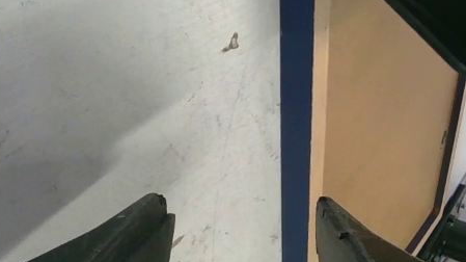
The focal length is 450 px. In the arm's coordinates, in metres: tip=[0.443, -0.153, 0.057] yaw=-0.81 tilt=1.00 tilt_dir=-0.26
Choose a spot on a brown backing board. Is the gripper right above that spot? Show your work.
Brown backing board: pixel (385, 82)
Going straight down, the gripper lands at: (148, 165)
Error right in the picture: about 0.220 m
Error up in the picture: about -0.014 m, after correcting for the viewing angle (in raw pixels, the point is above the landing spot)
Picture right, in the arm's axes = (cos(yaw), sin(yaw)) = (cos(-0.81), sin(-0.81)) = (0.689, -0.724)
Picture up, in the arm's axes = (-sin(yaw), cos(yaw)) = (0.724, 0.689)
Move = error right * picture right + error up * picture up = 0.220 * (0.689, -0.724) + (-0.014) * (0.724, 0.689) = (0.141, -0.169) m
Goal = tip + move = (0.443, -0.153) + (0.141, -0.169) = (0.584, -0.322) m
Distance to move = sqrt(0.141^2 + (-0.169)^2) = 0.220 m
Lined up (within 0.02 m)? 0.220 >= 0.02, so no
